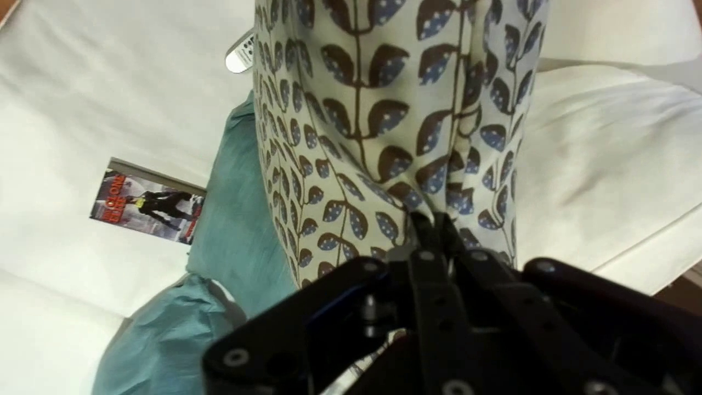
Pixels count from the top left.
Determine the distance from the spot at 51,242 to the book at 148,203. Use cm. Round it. approximately 19 cm
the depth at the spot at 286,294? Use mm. approximately 621 mm
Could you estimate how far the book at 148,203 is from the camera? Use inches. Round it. approximately 27 in
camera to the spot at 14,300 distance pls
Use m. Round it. approximately 0.74 m
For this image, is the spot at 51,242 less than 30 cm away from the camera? no
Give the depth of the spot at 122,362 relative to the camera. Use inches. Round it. approximately 30 in
